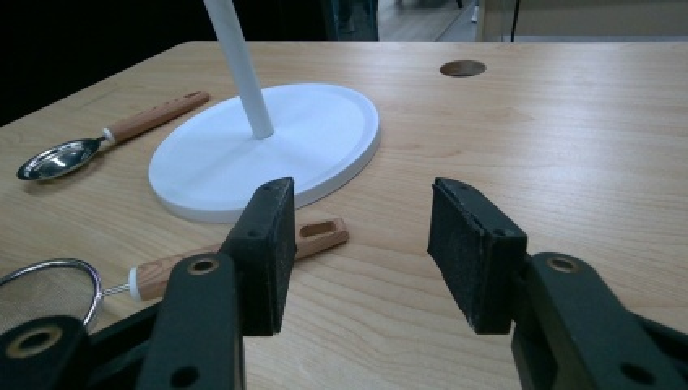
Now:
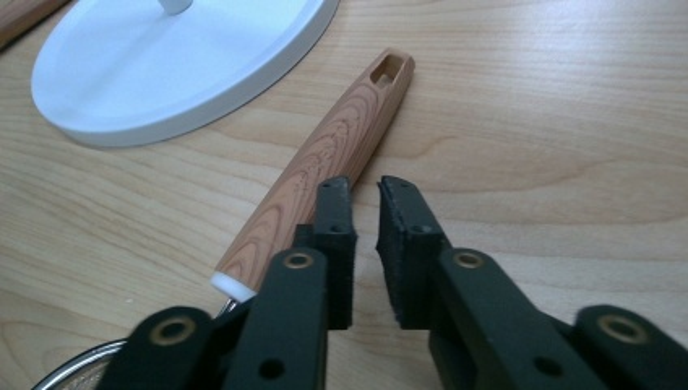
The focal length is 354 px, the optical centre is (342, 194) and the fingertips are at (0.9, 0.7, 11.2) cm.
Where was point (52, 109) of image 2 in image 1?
[163, 189]
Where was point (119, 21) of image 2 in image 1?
[218, 137]
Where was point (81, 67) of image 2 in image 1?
[187, 163]
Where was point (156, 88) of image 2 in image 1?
[242, 186]
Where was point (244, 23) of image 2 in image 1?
[310, 151]
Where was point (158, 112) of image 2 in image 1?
[243, 202]
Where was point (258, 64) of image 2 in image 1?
[320, 180]
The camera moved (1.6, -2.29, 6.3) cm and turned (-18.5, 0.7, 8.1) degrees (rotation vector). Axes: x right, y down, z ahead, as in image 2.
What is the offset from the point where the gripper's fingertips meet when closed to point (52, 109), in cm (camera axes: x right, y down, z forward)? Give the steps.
Match in image 1: (163, 189)
Lens distortion: small
With the camera's turn undone = (163, 189) rotated by (18.5, -0.7, -8.1) degrees = (142, 98)
Parallax in x = 142 − 52 = 90 px
Pixels from centre = 142 − 342 = -200 px
Depth = (focal length × move right − pixels from centre × move ahead) ÷ parallax = (354 × 1.6 − (-200) × 6.3) ÷ 90 = (566.4 − (-1260)) ÷ 90 = 1826.4 ÷ 90 = 20.3 cm
Right of the camera ≈ -16.8 cm
Down from the camera ≈ -4.9 cm
Offset = (right, down, depth) − fingertips = (-16.8, -4.9, 20.3) − (0.9, 0.7, 11.2) = (-17.7, -5.6, 9.1) cm
Is that point where the fingertips would close? no
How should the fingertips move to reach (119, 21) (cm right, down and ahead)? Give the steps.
Match in image 1: (218, 137)
Lens distortion: small
With the camera's turn undone = (218, 137) rotated by (18.5, -0.7, -8.1) degrees = (184, 30)
Parallax in x = 184 − 119 = 65 px
Pixels from centre = 184 − 342 = -158 px
Depth = (focal length × move right − pixels from centre × move ahead) ÷ parallax = (354 × 1.6 − (-158) × 6.3) ÷ 65 = (566.4 − (-995.4)) ÷ 65 = 1561.8 ÷ 65 = 24.0 cm
Right of the camera ≈ -15.3 cm
Down from the camera ≈ -11.8 cm
Offset = (right, down, depth) − fingertips = (-15.3, -11.8, 24.0) − (0.9, 0.7, 11.2) = (-16.2, -12.5, 12.8) cm
Is that point where the fingertips would close? no
